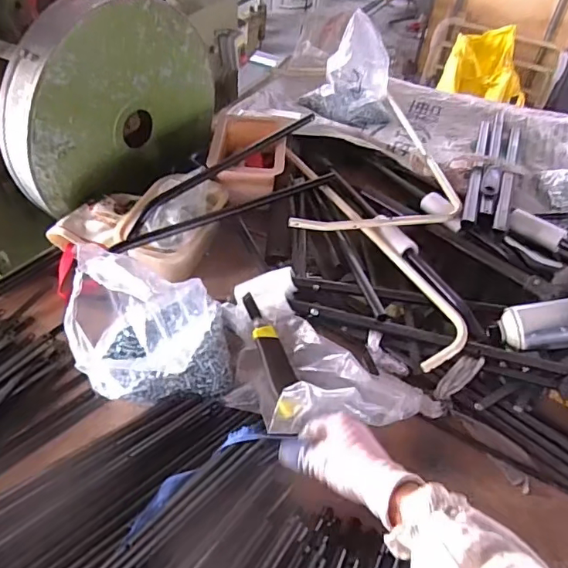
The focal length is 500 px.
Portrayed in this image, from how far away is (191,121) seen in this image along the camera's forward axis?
3.351 feet

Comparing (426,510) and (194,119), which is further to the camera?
(194,119)

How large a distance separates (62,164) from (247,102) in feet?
1.73

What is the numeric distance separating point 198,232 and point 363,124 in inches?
24.54

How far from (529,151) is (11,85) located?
1066mm

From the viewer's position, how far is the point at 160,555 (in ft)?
1.57

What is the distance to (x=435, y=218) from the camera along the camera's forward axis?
2.733 ft

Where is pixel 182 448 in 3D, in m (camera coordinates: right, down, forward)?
(-0.122, 0.198, 0.604)

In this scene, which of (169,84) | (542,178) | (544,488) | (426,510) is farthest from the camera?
(542,178)

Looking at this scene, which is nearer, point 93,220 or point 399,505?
point 399,505

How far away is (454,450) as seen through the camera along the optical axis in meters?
0.65

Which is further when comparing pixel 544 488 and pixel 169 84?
pixel 169 84

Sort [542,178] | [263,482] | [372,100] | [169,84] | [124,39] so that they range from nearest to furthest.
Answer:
[263,482] → [124,39] → [169,84] → [542,178] → [372,100]

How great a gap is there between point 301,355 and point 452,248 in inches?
13.81

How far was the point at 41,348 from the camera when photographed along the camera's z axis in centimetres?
70.2

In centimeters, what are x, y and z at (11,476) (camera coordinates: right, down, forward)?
(-31.5, 22.2, 57.8)

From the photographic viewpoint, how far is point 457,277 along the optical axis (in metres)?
0.84

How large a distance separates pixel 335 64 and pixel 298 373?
881mm

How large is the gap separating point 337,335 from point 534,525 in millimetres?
322

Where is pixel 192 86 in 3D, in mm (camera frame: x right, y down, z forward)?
(-180, -386, 983)

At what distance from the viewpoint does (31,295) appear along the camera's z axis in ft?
2.55

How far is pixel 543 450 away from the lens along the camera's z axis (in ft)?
2.02

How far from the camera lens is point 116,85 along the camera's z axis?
32.48 inches
